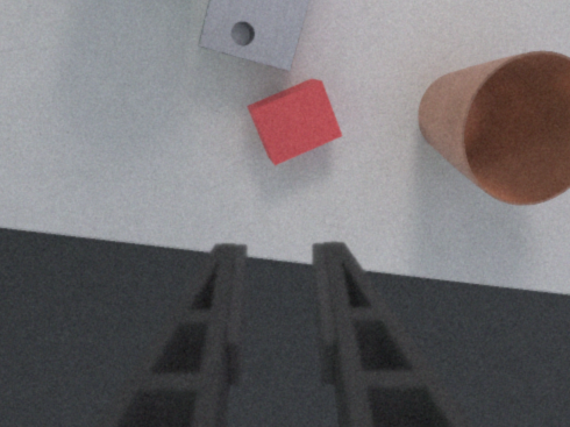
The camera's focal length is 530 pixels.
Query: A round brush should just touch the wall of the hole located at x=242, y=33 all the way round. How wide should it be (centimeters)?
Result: 1.3
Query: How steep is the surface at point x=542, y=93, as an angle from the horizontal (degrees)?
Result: 81
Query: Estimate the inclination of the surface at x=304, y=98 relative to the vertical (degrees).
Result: 90
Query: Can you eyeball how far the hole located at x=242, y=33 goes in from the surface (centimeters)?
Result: 2.3
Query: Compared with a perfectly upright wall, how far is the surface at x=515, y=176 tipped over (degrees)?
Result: 9
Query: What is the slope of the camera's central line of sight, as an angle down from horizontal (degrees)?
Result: 70
